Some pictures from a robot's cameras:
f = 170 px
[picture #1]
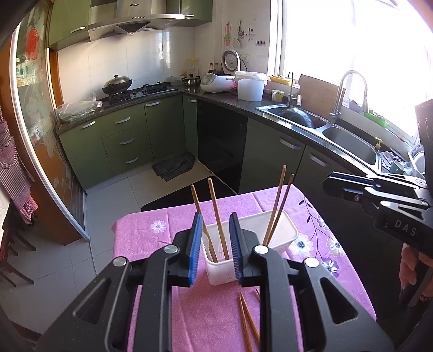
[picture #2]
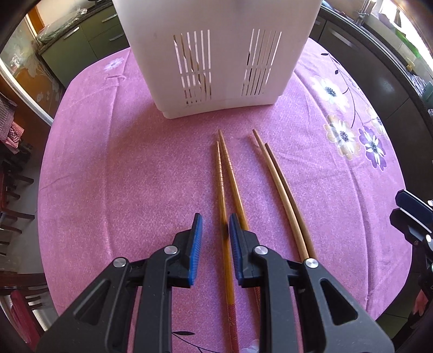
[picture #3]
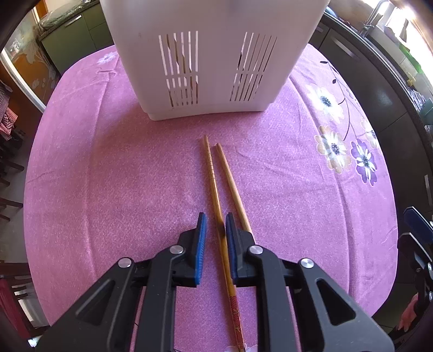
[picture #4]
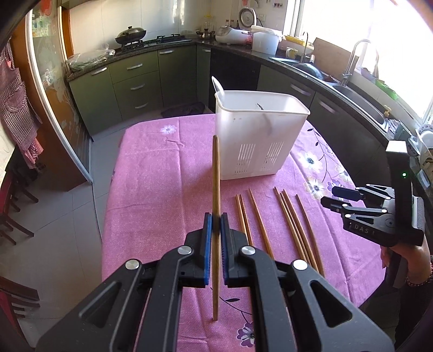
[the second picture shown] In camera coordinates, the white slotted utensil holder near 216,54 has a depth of ten centimetres.
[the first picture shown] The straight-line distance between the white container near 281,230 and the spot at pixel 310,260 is twenty centimetres.
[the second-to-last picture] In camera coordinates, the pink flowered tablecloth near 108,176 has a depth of fourteen centimetres.
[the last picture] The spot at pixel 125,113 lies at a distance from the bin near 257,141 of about one hundred sixty-six centimetres.
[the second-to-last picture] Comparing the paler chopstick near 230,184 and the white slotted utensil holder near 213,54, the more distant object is the paler chopstick.
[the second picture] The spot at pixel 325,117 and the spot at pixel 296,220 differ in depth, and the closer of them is the spot at pixel 296,220.
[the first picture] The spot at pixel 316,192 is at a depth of seventy-three centimetres.
